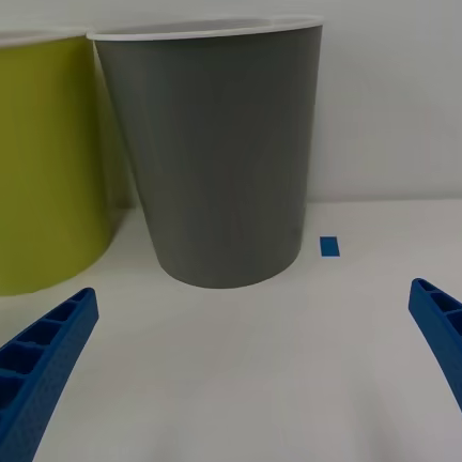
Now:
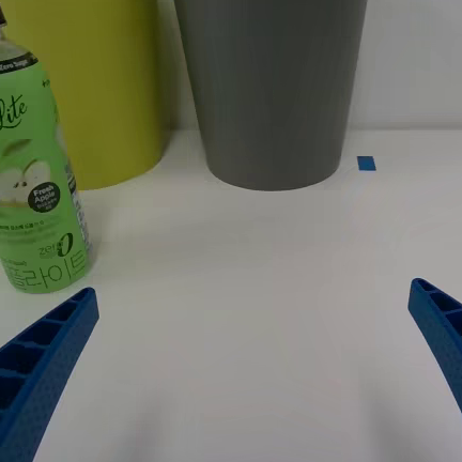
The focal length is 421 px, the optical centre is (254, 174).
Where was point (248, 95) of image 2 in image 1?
[194, 190]
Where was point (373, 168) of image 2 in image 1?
[337, 253]
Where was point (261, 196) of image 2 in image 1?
[215, 293]
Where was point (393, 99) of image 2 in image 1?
[355, 169]
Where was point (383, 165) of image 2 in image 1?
[346, 244]
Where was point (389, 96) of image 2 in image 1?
[352, 166]
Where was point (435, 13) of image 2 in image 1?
[392, 83]
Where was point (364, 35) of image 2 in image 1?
[321, 107]
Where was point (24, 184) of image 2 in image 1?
out of view
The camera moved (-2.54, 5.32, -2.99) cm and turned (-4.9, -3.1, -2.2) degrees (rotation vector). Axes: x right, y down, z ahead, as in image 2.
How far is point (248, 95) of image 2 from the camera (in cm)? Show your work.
Same point in image 1: (194, 190)
Lens distortion: small
Without the rotation = (194, 190) rotated by (4.9, 3.1, 2.2) degrees = (217, 152)
Disparity in y = 152 - 95 = 57 px
Pixels from centre = 152 - 174 = -22 px
Depth = (focal length · move down - pixels from centre · move ahead) / disparity = (421 · 5.32 - (-22) · (-2.99)) / 57 = (2239.72 - 65.78) / 57 = 2173.94 / 57 = 38.1 cm
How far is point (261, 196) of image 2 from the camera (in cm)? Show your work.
Same point in image 1: (215, 293)
Lens distortion: small
Without the rotation = (215, 293) rotated by (4.9, 3.1, 2.2) degrees = (235, 253)
Disparity in y = 253 - 196 = 57 px
Pixels from centre = 253 - 174 = 79 px
Depth = (focal length · move down - pixels from centre · move ahead) / disparity = (421 · 5.32 - 79 · (-2.99)) / 57 = (2239.72 - (-236.21)) / 57 = 2475.93 / 57 = 43.4 cm
